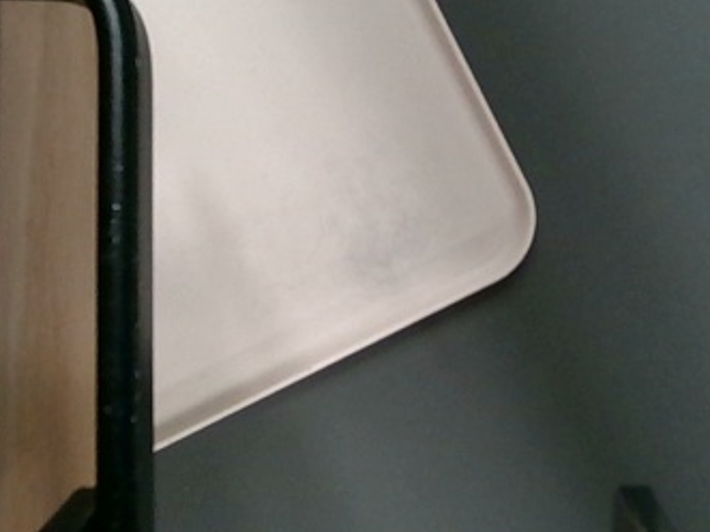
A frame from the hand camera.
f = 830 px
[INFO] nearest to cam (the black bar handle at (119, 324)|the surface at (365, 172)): the black bar handle at (119, 324)
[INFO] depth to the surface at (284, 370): 41 cm
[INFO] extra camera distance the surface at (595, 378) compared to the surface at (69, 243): 20 cm
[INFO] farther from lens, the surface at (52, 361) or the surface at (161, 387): the surface at (161, 387)
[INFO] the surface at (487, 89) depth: 42 cm
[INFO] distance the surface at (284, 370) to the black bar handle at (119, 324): 27 cm
